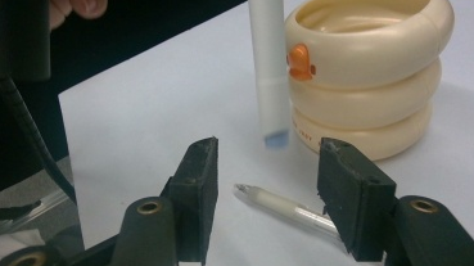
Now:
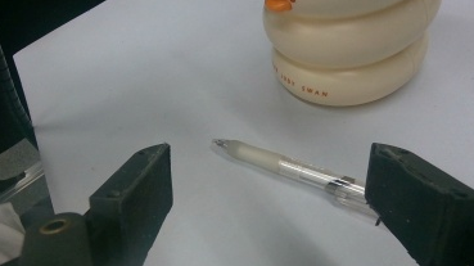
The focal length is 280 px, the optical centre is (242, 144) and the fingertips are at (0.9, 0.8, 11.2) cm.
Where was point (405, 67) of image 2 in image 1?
[411, 130]
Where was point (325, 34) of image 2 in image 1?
[341, 100]
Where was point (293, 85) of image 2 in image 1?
[310, 140]
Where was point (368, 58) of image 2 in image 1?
[378, 122]
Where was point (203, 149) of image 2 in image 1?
[225, 193]
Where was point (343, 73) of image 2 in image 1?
[356, 133]
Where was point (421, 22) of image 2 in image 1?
[424, 95]
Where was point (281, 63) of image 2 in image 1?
[301, 121]
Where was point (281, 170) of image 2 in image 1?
[297, 217]
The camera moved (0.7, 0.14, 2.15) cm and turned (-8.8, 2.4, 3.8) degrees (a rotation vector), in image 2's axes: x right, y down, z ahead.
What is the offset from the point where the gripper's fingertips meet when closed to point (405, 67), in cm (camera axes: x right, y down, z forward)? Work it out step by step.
Same point in image 1: (411, 130)
Lens distortion: small, but there's too little parallax to triangulate reliably
Estimated depth ≈ 16.4 cm
Right of the camera = (x − centre x) × depth / focal length = (405 − 242) × 16.4 / 280 = 9.5 cm
Down from the camera = (y − centre y) × depth / focal length = (67 − 144) × 16.4 / 280 = -4.5 cm
Offset = (right, down, depth) − fingertips = (9.5, -4.5, 16.4) − (0.9, 0.8, 11.2) = (8.6, -5.3, 5.2) cm
Would the fingertips close on that exact spot? no
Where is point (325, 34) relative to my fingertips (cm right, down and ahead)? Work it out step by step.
Same point in image 1: (341, 100)
Lens distortion: small, but there's too little parallax to triangulate reliably
Estimated depth ≈ 14.4 cm
Right of the camera = (x − centre x) × depth / focal length = (325 − 242) × 14.4 / 280 = 4.3 cm
Down from the camera = (y − centre y) × depth / focal length = (34 − 144) × 14.4 / 280 = -5.7 cm
Offset = (right, down, depth) − fingertips = (4.3, -5.7, 14.4) − (0.9, 0.8, 11.2) = (3.4, -6.5, 3.2) cm
Would the fingertips close on that exact spot? no
